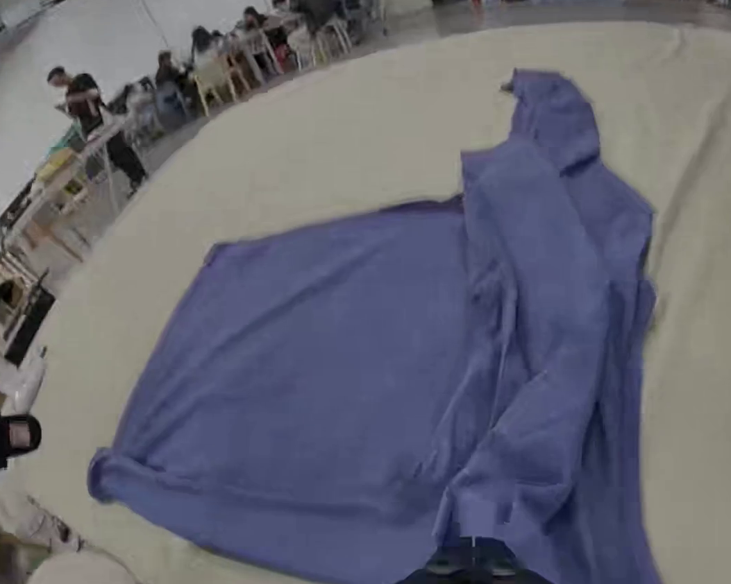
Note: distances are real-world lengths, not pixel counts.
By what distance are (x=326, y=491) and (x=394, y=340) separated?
0.126 m

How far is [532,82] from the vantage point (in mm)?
551

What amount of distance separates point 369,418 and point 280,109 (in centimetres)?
102.6

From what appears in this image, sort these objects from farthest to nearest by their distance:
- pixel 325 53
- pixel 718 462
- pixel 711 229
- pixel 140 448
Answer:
pixel 325 53, pixel 140 448, pixel 711 229, pixel 718 462

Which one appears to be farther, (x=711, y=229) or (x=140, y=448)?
(x=140, y=448)

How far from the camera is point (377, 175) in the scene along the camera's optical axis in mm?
523

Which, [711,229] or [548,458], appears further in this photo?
[711,229]

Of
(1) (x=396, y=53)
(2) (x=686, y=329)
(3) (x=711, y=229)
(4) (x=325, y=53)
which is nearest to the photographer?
(2) (x=686, y=329)

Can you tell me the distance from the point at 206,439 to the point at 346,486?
158mm

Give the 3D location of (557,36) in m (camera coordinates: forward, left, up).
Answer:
(0.823, -0.435, 0.697)

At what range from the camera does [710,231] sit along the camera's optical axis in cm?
25.7

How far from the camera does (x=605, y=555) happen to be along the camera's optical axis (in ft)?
0.420

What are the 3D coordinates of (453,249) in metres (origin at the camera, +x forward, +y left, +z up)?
(0.357, -0.079, 0.040)

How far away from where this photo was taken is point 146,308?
1.855 feet

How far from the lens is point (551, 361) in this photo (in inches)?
8.88

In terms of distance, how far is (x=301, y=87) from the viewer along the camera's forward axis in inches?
47.13

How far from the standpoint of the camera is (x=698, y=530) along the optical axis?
13.0cm

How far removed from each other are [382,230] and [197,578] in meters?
0.370

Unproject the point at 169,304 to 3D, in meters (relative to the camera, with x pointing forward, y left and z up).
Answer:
(0.533, 0.281, -0.007)

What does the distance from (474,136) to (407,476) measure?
17.75 inches

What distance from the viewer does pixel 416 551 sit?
191 mm

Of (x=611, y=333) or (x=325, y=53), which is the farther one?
(x=325, y=53)

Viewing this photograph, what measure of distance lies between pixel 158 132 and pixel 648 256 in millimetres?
7501
